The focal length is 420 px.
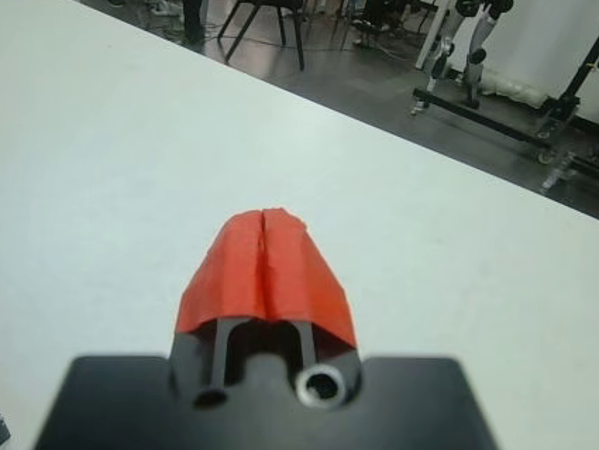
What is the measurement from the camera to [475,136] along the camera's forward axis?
257.6 cm

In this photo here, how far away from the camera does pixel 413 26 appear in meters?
4.023

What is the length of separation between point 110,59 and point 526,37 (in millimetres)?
3008

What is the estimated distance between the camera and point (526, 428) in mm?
267

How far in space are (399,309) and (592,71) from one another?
2.954m

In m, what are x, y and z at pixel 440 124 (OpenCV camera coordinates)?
(0.815, -0.578, 2.600)

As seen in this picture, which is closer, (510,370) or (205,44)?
(510,370)

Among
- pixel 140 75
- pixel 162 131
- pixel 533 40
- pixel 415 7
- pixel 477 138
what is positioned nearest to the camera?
pixel 162 131

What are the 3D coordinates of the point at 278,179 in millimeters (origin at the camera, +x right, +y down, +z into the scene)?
(-23, -46, 443)

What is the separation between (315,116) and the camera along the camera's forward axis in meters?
0.598

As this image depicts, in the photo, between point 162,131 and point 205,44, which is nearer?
point 162,131

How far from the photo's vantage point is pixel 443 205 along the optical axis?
0.472 m

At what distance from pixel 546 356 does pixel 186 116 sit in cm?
44.0

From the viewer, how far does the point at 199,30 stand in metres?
2.782

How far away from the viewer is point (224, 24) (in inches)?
115.81

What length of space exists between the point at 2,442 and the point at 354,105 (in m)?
2.570

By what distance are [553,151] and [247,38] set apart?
214.7 cm

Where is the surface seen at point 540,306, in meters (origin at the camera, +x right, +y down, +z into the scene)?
(0.202, 0.070, 0.369)

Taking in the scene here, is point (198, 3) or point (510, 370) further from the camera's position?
point (198, 3)

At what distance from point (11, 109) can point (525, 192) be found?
1.976 ft

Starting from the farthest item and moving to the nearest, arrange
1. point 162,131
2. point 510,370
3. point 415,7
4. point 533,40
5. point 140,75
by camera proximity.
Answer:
point 415,7 > point 533,40 > point 140,75 > point 162,131 > point 510,370

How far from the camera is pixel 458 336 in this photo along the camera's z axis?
1.047ft

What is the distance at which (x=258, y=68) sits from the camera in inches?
108.21
